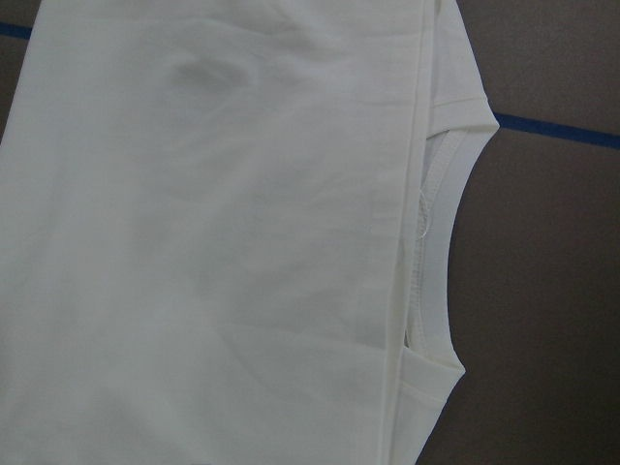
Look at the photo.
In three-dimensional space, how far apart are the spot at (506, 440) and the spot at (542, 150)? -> 0.191 m.
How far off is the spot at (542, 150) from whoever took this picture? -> 0.306 m.
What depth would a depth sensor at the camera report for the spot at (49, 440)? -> 0.293 m.
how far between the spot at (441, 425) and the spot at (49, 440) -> 0.254 m.
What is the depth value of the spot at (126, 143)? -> 0.324 m.
